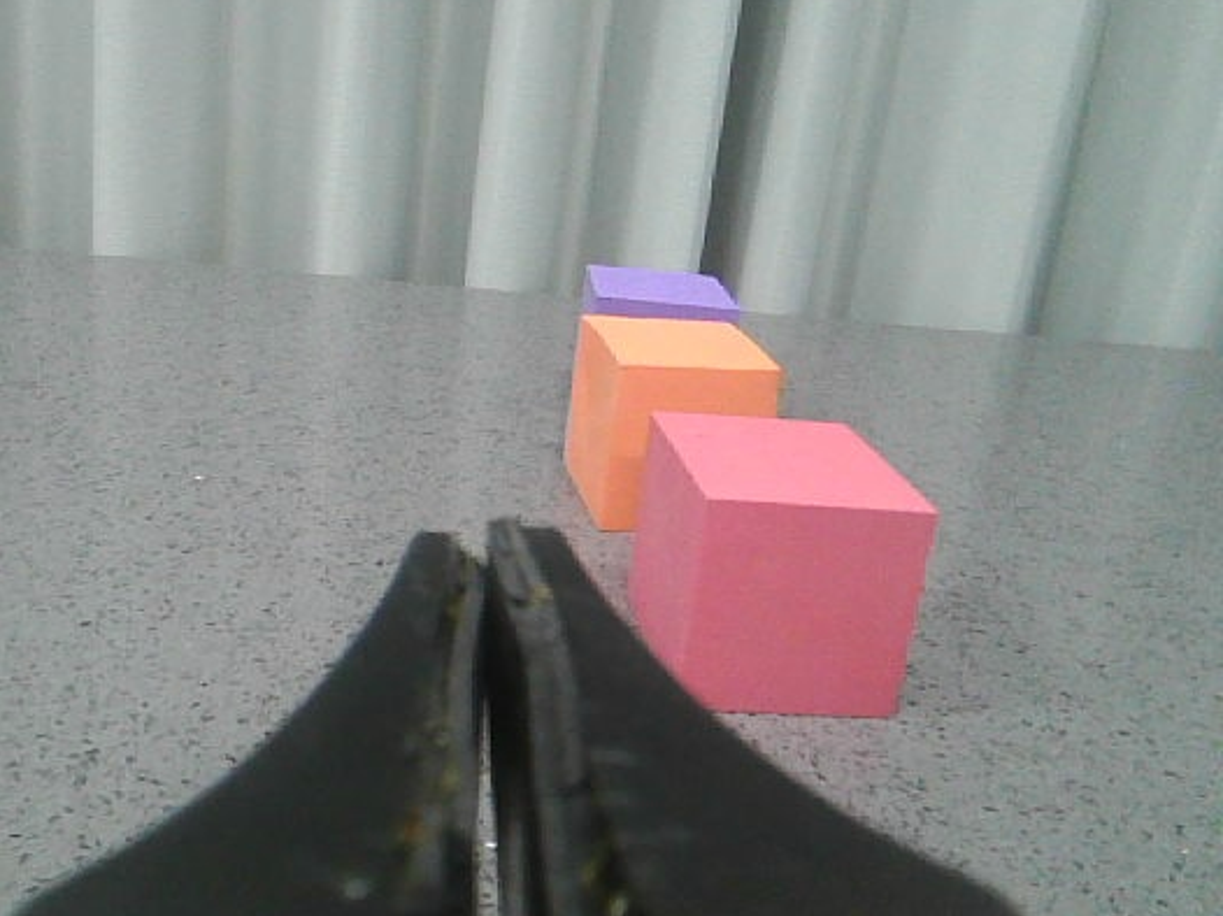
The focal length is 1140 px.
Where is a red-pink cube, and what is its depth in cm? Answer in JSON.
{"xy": [782, 542], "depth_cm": 28.4}
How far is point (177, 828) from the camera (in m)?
0.065
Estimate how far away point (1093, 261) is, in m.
0.758
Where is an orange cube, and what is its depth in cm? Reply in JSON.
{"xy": [635, 368], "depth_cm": 37.8}
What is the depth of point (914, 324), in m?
0.754
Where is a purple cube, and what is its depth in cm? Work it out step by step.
Pixel: (614, 291)
Edges: (585, 288), (734, 300)
Apparent size = √((734 − 585)² + (300 − 288)²) = 149 px
Actual size ≈ 6.4 cm
Distance = focal length × actual size ÷ apparent size = 1140 × 6.4 ÷ 149 = 49.0 cm
